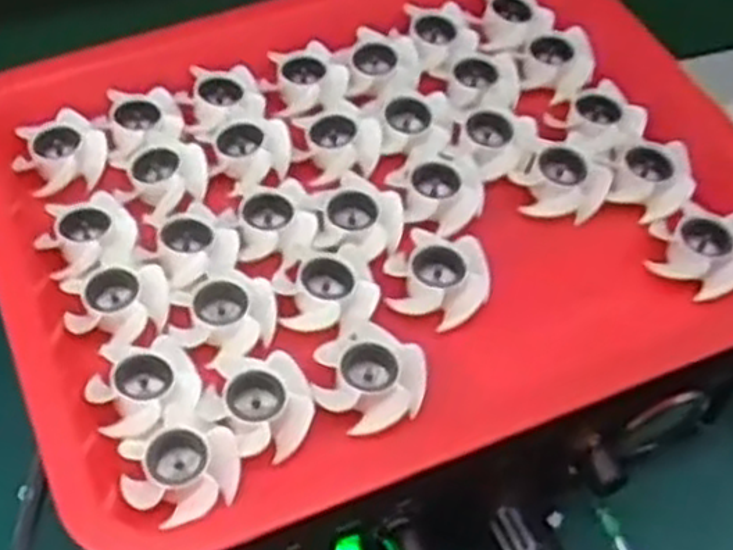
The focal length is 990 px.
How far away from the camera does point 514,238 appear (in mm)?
452

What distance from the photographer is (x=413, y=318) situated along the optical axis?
417 millimetres

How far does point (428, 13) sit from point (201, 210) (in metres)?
0.173

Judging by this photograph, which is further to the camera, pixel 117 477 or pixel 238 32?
pixel 238 32

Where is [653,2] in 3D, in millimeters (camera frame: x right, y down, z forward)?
(314, -300, 1111)

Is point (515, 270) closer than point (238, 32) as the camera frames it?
Yes

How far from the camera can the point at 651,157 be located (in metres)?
0.468

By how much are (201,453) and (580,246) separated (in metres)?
0.198

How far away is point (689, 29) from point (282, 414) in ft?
3.188

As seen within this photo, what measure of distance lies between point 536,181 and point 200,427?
0.621 feet

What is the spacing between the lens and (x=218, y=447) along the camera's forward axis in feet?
1.213

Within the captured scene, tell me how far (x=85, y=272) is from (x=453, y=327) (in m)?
0.158

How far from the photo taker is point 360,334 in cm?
40.4

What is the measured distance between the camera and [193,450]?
0.371 meters

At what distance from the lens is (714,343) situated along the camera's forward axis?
0.407 m

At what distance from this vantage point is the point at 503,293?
1.415 ft

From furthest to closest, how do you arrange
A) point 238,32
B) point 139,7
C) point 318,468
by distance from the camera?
point 139,7 → point 238,32 → point 318,468

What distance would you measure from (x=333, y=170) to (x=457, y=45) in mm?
99

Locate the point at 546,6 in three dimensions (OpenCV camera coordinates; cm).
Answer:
(9.2, -13.8, 51.6)

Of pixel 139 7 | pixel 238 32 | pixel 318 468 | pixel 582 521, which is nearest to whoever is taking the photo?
pixel 318 468

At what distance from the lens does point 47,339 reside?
1.280ft

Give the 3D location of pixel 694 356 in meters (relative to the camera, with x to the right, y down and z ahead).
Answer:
(0.129, 0.032, 0.400)

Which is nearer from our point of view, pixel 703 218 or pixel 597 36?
pixel 703 218
